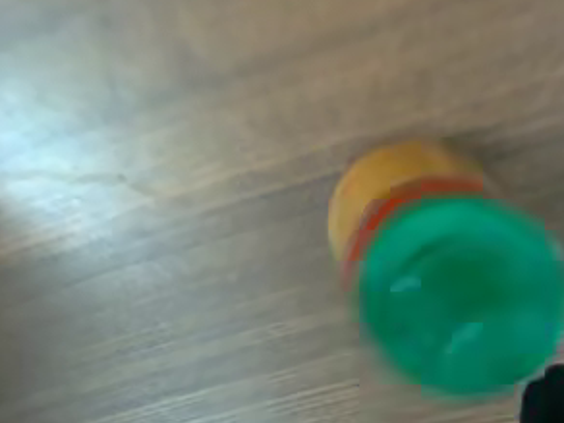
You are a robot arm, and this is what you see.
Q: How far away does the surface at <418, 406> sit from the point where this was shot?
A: approximately 28.7 cm
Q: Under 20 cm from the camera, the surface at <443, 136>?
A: no
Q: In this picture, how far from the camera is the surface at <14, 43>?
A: approximately 29.2 cm
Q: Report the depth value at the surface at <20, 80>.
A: approximately 29.4 cm
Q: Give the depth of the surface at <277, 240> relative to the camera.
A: approximately 28.6 cm
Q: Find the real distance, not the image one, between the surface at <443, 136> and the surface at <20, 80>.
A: approximately 19.9 cm
